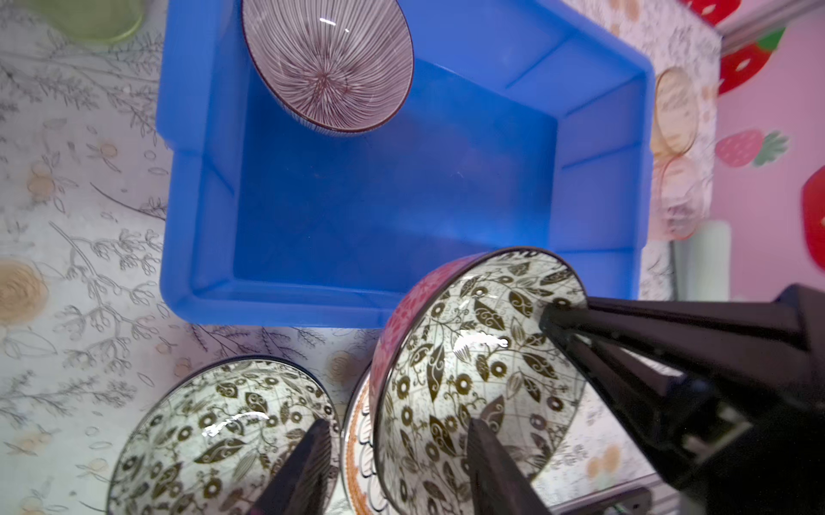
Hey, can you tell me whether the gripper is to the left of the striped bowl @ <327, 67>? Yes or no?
No.

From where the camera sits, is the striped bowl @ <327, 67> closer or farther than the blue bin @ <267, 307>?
Farther.

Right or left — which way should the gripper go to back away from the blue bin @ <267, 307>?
Right.

